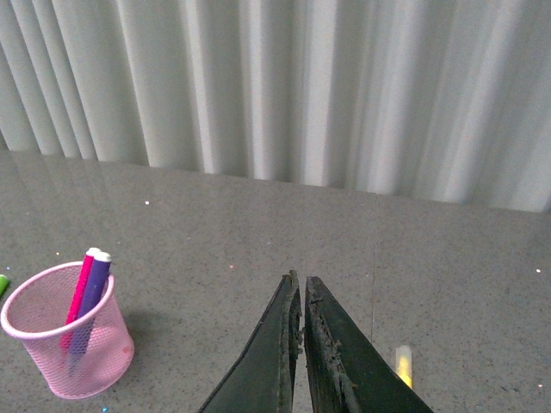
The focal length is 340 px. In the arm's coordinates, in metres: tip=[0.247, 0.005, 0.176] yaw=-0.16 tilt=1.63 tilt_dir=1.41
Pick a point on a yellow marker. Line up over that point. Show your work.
Yellow marker: at (405, 370)
Going straight down, the gripper lands: below the picture
Error right in the picture ≈ 0.110 m
Error up in the picture ≈ 0.145 m
Picture right, in the arm's axes = (cos(yaw), sin(yaw)) = (cos(-0.16), sin(-0.16)) = (0.987, -0.159)
Picture up, in the arm's axes = (-sin(yaw), cos(yaw)) = (0.159, 0.987)
Move = error right × picture right + error up × picture up = 0.110 × (0.987, -0.159) + 0.145 × (0.159, 0.987) = (0.132, 0.126) m
Goal = tip + move = (0.247, 0.005) + (0.132, 0.126) = (0.379, 0.131) m
Length of the move = √(0.132² + 0.126²) = 0.182 m
Lined up before moving (within 0.02 m)? 0.182 ≥ 0.02, so no
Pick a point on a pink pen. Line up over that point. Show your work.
Pink pen: at (89, 258)
Going straight down, the gripper lands: below the picture
Error right in the picture ≈ -0.181 m
Error up in the picture ≈ 0.178 m
Picture right, in the arm's axes = (cos(yaw), sin(yaw)) = (cos(-0.16), sin(-0.16)) = (0.987, -0.159)
Picture up, in the arm's axes = (-sin(yaw), cos(yaw)) = (0.159, 0.987)
Move = error right × picture right + error up × picture up = -0.181 × (0.987, -0.159) + 0.178 × (0.159, 0.987) = (-0.150, 0.204) m
Goal = tip + move = (0.247, 0.005) + (-0.150, 0.204) = (0.097, 0.209) m
Length of the move = √((-0.150)² + 0.204²) = 0.253 m
Lined up before moving (within 0.02 m)? 0.253 ≥ 0.02, so no
